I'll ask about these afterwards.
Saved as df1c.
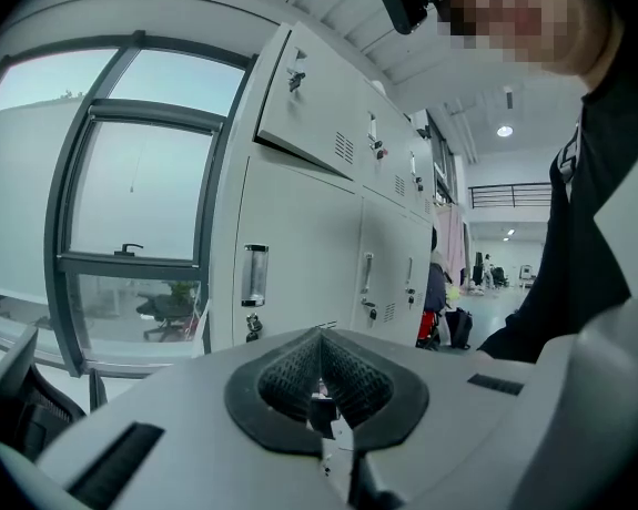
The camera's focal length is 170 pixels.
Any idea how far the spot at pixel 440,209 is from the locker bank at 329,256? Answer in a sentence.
The straight-line distance between the spot at pixel 440,209 and the locker bank at 329,256 is 142.3 cm.
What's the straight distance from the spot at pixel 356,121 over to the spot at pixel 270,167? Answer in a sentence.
The straight-line distance between the spot at pixel 356,121 and the spot at pixel 270,167 is 31.2 cm.
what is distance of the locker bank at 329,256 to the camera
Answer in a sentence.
The camera depth at the locker bank at 329,256 is 36.5 cm.
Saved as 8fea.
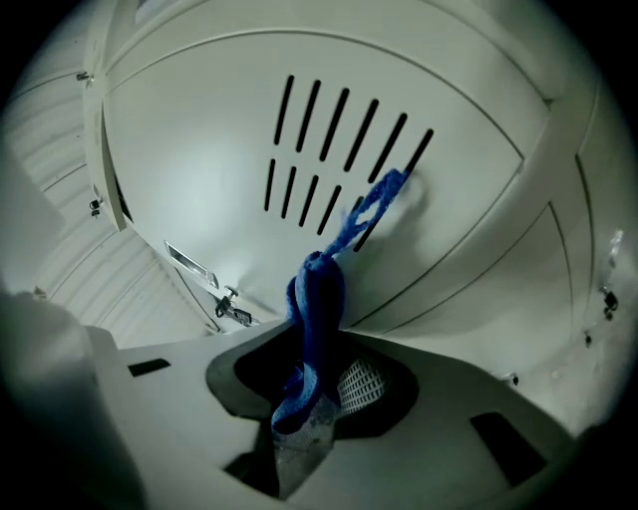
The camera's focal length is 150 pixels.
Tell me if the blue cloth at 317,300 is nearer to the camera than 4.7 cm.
No.
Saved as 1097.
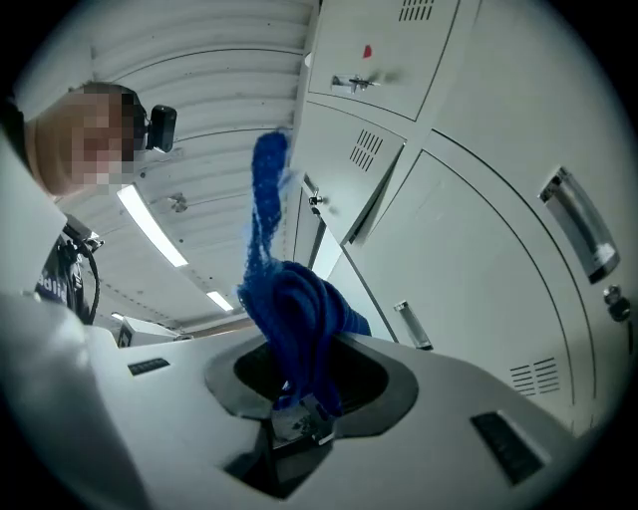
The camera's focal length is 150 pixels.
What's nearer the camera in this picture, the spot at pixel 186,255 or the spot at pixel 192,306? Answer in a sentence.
Comparing the spot at pixel 186,255 with the spot at pixel 192,306, the nearer to the camera is the spot at pixel 186,255.
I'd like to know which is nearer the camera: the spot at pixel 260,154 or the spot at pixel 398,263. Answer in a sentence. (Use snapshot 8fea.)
Of the spot at pixel 260,154 and the spot at pixel 398,263, the camera is closer to the spot at pixel 260,154.
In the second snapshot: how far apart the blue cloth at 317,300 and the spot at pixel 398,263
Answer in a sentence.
As the crow flies, the blue cloth at 317,300 to the spot at pixel 398,263 is 5.4 cm.
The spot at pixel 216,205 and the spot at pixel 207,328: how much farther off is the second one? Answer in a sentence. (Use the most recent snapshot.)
The front-to-back separation from the spot at pixel 216,205 back to the spot at pixel 207,328 is 192.9 cm.
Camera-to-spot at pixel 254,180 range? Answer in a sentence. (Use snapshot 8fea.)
The distance between the camera and the spot at pixel 254,180 comes out to 7.3 cm.
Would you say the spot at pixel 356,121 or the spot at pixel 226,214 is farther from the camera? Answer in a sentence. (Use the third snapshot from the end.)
When the spot at pixel 356,121 and the spot at pixel 226,214 are compared by camera distance, the farther is the spot at pixel 356,121.
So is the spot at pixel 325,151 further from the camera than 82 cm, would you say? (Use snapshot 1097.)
No.
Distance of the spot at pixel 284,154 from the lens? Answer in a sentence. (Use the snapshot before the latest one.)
The z-distance from the camera to the spot at pixel 284,154 is 6.1 cm.
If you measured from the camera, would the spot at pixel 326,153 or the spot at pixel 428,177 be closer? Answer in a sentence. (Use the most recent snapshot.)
Out of the spot at pixel 326,153 and the spot at pixel 428,177, closest to the camera is the spot at pixel 428,177.
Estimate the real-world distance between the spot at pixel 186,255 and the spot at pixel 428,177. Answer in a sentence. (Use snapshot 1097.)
The real-world distance between the spot at pixel 186,255 and the spot at pixel 428,177 is approximately 266.7 cm.
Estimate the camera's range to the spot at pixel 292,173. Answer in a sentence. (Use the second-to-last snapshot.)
The spot at pixel 292,173 has a depth from the camera of 6.7 cm.
